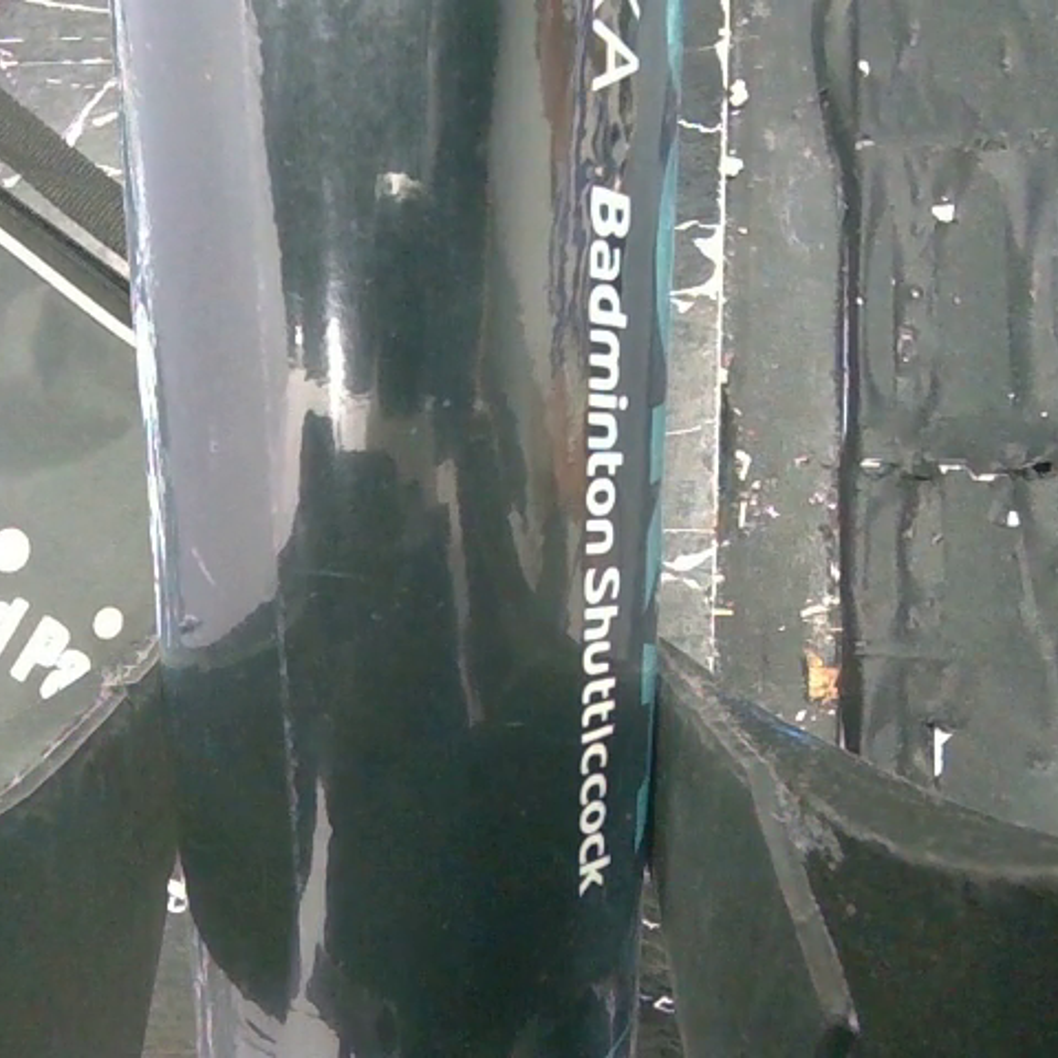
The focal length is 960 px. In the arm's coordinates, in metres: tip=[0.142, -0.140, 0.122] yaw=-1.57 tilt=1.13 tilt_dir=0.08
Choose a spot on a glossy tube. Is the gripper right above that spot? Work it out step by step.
Glossy tube: pixel (402, 153)
Going straight down, the gripper lands at: (413, 651)
Offset right in the image ≈ 0.012 m
Offset up in the image ≈ 0.038 m
Image right, in the arm's axes = (cos(yaw), sin(yaw)) = (cos(-1.57), sin(-1.57)) = (0.001, -1.000)
Image up, in the arm's axes = (-sin(yaw), cos(yaw)) = (1.000, 0.001)
Move = offset right · image right + offset up · image up = 0.012 · (0.001, -1.000) + 0.038 · (1.000, 0.001) = (0.038, -0.012) m
Goal = tip + move = (0.142, -0.140) + (0.038, -0.012) = (0.180, -0.152) m
Distance to move = √(0.038² + (-0.012)²) = 0.040 m
Lined up (within 0.02 m)? 0.040 ≥ 0.02, so no
